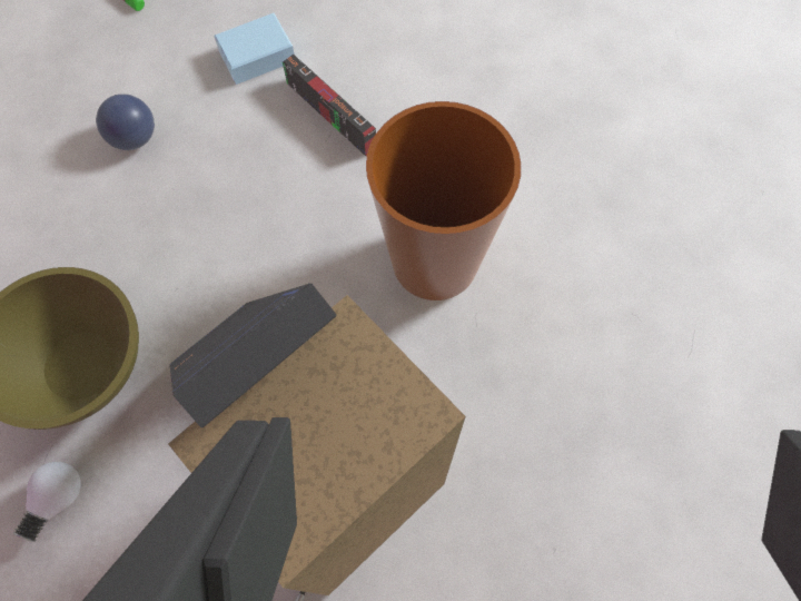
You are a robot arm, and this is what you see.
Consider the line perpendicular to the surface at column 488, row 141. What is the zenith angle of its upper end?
84°.
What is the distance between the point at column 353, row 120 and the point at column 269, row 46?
8.3cm.
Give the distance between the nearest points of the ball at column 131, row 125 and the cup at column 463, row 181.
16.2cm.
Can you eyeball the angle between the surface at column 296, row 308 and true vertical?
63°.
